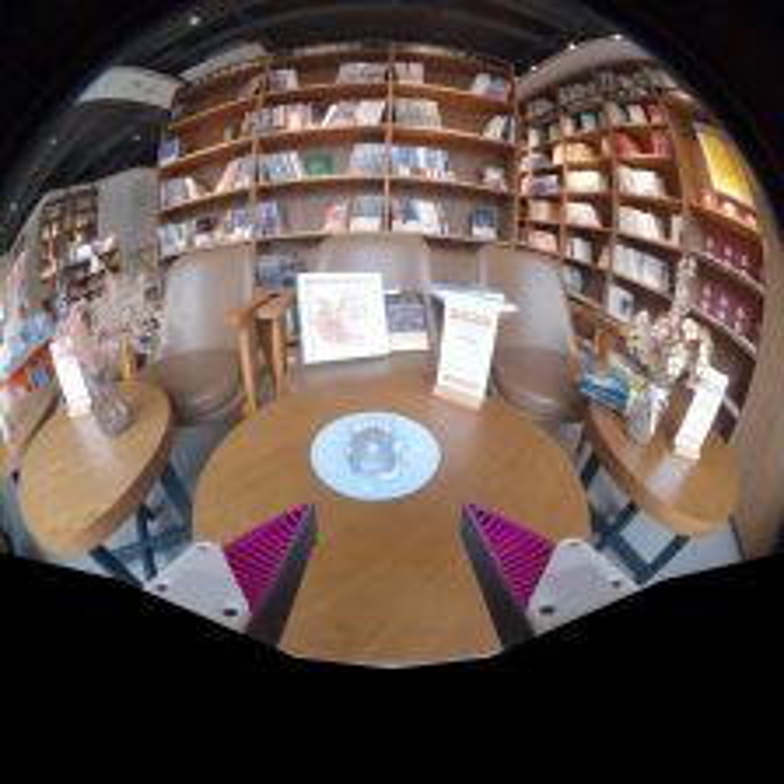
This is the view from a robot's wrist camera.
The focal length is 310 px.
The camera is thirty-three centimetres above the work surface.
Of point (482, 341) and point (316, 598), point (316, 598) is lower.
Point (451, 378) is four centimetres above the work surface.
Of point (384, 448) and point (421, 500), point (384, 448) is higher.
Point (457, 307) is eighteen centimetres above the work surface.
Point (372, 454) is three centimetres above the work surface.
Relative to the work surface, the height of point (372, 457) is three centimetres.
